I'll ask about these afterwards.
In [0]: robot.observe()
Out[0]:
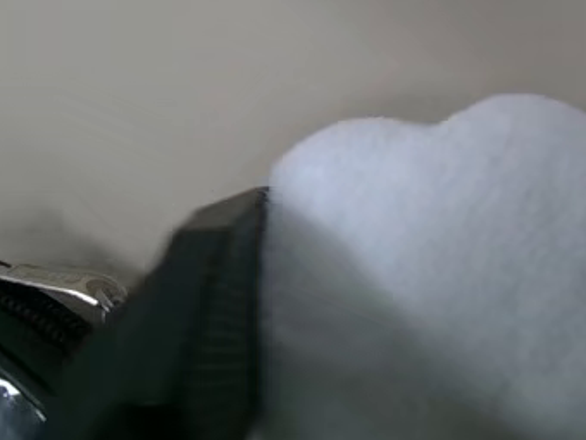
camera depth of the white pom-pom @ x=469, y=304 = 7.8 centimetres
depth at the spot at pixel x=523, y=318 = 7.7 centimetres
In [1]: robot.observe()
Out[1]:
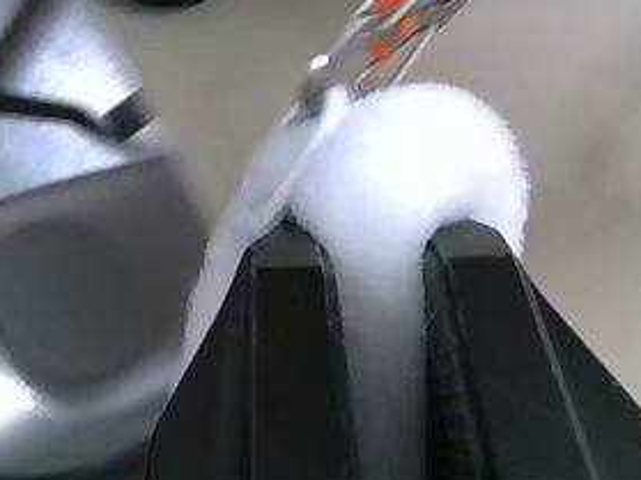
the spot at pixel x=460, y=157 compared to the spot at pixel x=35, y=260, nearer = The spot at pixel x=460, y=157
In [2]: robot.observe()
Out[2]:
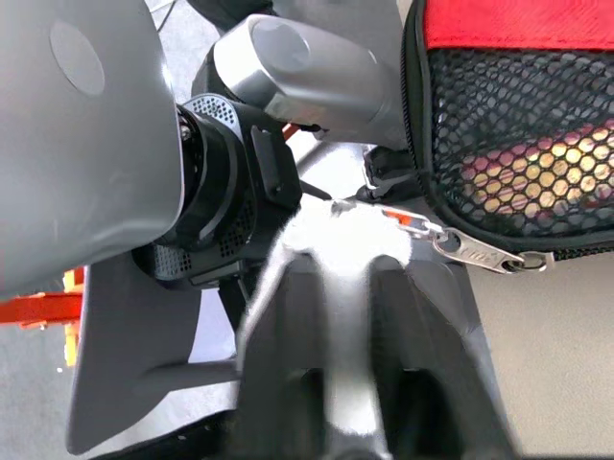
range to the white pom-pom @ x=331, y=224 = 9.4 centimetres
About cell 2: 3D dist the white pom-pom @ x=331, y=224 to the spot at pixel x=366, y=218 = 0.9 centimetres
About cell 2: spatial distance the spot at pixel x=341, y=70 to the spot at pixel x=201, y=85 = 12.6 centimetres
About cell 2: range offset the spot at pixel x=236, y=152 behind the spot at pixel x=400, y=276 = 13.8 centimetres
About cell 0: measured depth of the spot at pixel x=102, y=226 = 13.3 centimetres
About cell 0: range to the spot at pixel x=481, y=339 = 7.8 centimetres
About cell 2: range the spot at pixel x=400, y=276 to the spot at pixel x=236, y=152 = 15.9 centimetres
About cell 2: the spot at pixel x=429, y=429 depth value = 6.1 centimetres
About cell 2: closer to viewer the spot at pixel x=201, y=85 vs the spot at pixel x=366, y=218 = The spot at pixel x=366, y=218
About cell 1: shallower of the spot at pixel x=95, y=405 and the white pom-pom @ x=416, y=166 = The white pom-pom @ x=416, y=166
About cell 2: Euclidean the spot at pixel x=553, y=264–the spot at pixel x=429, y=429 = 11.3 centimetres
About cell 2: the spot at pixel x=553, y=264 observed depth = 14.4 centimetres
